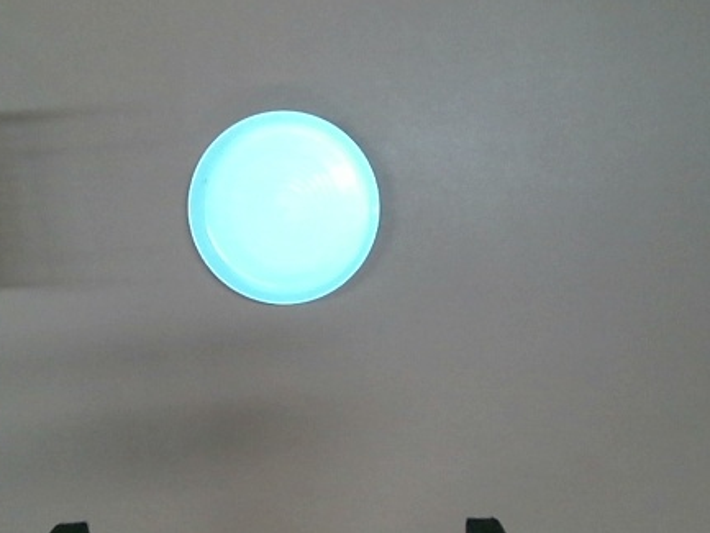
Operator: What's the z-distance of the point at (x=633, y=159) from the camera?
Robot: Depth: 0.64 meters.
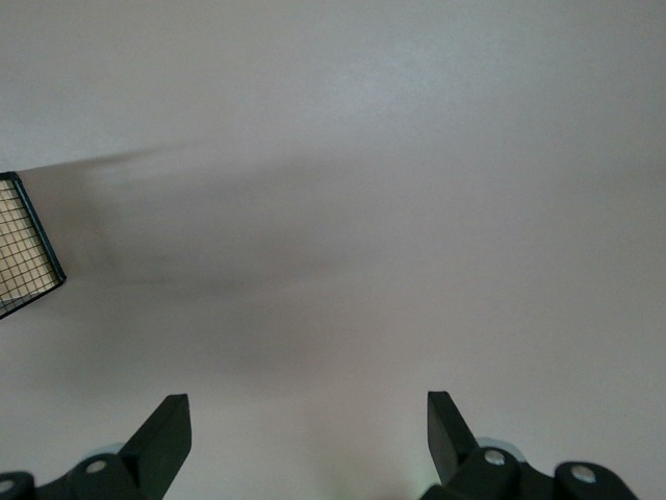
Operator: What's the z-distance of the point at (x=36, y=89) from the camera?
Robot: Depth: 0.48 meters.
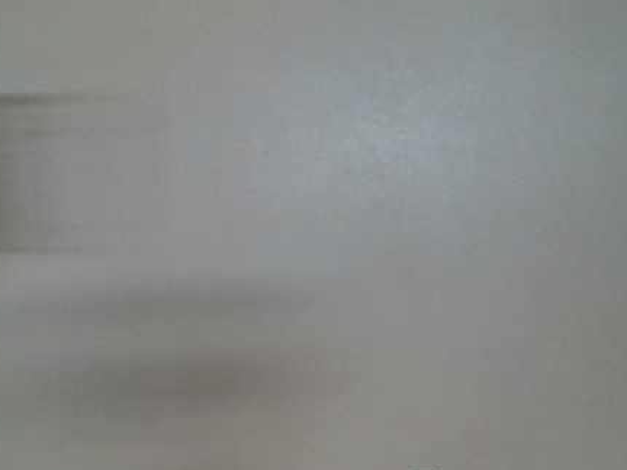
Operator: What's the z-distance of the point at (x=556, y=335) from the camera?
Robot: Depth: 0.64 meters.
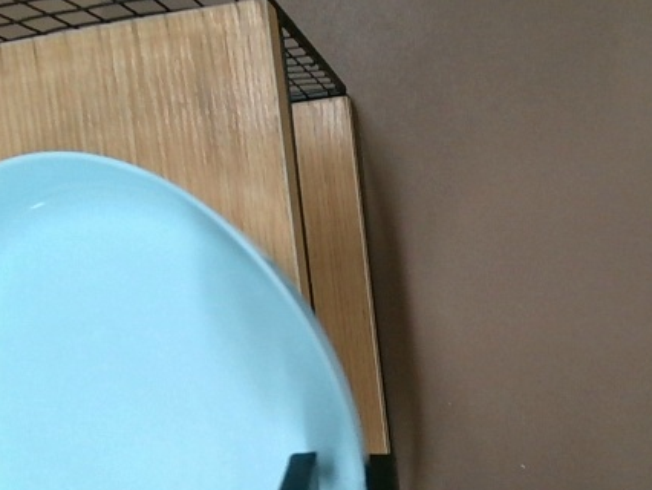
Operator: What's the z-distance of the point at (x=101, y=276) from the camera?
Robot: Depth: 0.19 meters.
